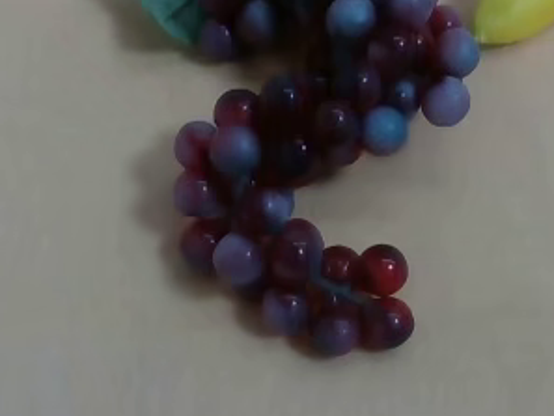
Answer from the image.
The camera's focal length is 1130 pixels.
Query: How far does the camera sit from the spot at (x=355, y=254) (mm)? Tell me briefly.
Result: Depth: 409 mm.
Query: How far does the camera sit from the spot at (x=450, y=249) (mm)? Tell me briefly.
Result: Depth: 428 mm.
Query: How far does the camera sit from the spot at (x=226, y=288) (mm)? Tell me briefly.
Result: Depth: 417 mm.
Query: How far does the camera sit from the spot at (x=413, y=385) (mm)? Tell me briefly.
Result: Depth: 395 mm.
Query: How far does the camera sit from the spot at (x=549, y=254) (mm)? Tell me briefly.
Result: Depth: 427 mm.
